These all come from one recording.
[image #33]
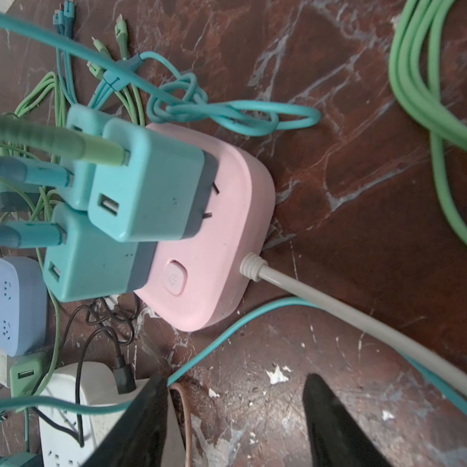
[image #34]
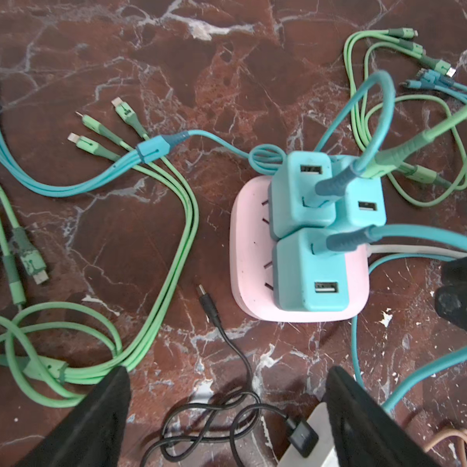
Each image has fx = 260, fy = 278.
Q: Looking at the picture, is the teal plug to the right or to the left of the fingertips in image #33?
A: left
